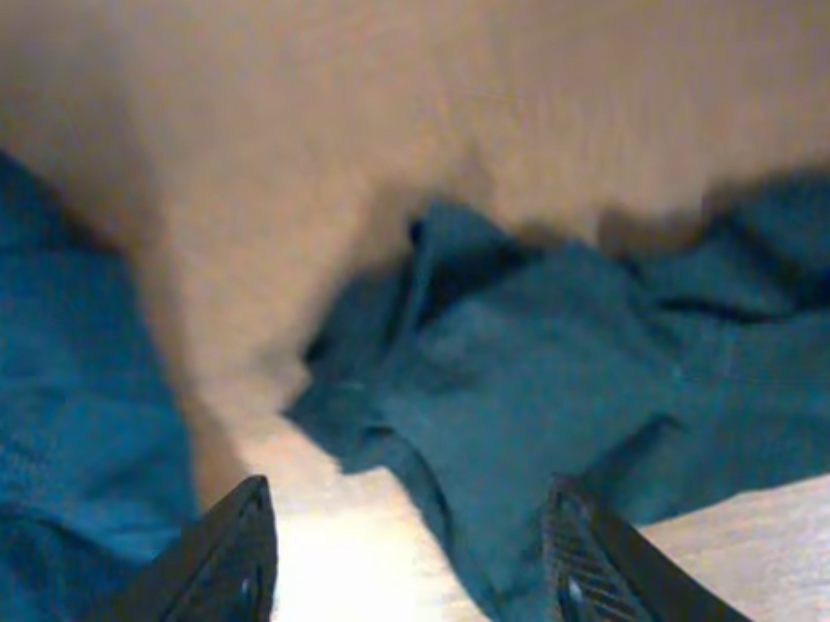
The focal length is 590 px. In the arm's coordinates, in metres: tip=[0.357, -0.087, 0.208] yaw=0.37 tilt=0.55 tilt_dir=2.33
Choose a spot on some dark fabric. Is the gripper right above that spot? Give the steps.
Dark fabric: pixel (711, 371)
Where the gripper would land: (502, 388)
Gap right in the image ≈ 0.094 m
Gap up in the image ≈ 0.009 m
Image right, in the arm's axes = (cos(yaw), sin(yaw)) = (cos(0.37), sin(0.37)) = (0.932, 0.362)
Image up, in the arm's axes = (-sin(yaw), cos(yaw)) = (-0.362, 0.932)
Move = gap right × image right + gap up × image up = 0.094 × (0.932, 0.362) + 0.009 × (-0.362, 0.932) = (0.084, 0.042) m
Target = tip + move = (0.357, -0.087) + (0.084, 0.042) = (0.441, -0.045) m
Distance to move = √(0.084² + 0.042²) = 0.094 m
Lined up (within 0.02 m)? 0.094 ≥ 0.02, so no
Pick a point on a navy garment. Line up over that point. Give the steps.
Navy garment: pixel (11, 469)
Where the gripper would land: (502, 388)
Gap right in the image ≈ -0.266 m
Gap up in the image ≈ -0.051 m
Image right, in the arm's axes = (cos(yaw), sin(yaw)) = (cos(0.37), sin(0.37)) = (0.932, 0.362)
Image up, in the arm's axes = (-sin(yaw), cos(yaw)) = (-0.362, 0.932)
Move = gap right × image right + gap up × image up = -0.266 × (0.932, 0.362) + (-0.051) × (-0.362, 0.932) = (-0.229, -0.144) m
Target = tip + move = (0.357, -0.087) + (-0.229, -0.144) = (0.128, -0.231) m
Distance to move = √((-0.229)² + (-0.144)²) = 0.271 m
Already lined up (within 0.02 m)? 0.271 ≥ 0.02, so no
